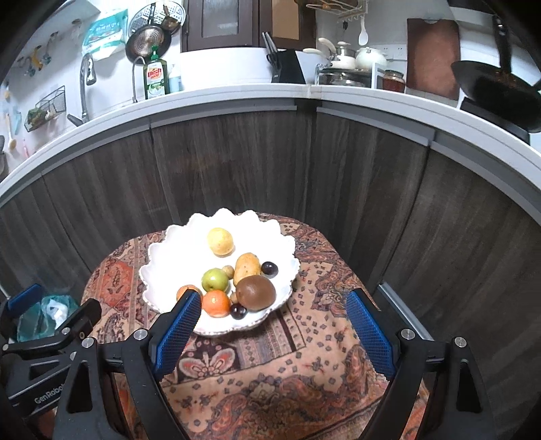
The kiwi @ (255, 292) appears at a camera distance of 297 mm.
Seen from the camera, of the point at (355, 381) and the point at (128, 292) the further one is the point at (128, 292).
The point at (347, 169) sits 460 mm from the camera.
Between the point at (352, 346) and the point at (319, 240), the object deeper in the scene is the point at (319, 240).
